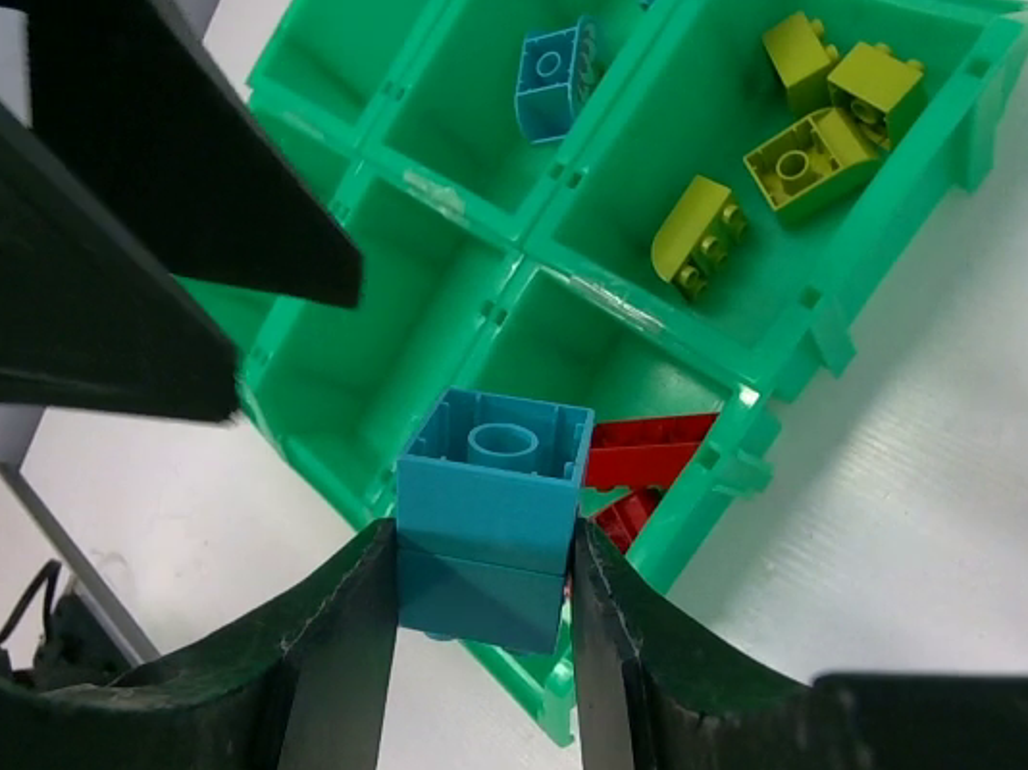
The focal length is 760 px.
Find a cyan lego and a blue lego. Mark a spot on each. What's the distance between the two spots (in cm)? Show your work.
Cyan lego: at (493, 489), depth ≈ 12.9 cm
Blue lego: at (555, 77), depth ≈ 37.2 cm
Gap across the image ≈ 19.1 cm
Depth gap = 37.2 - 12.9 = 24.3 cm
Total distance = sqrt(gap across the image^2 + depth gap^2) = sqrt(19.1^2 + 24.3^2) = 30.9 cm
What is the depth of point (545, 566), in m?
0.135
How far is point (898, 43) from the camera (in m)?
0.304
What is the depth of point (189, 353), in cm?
10.7
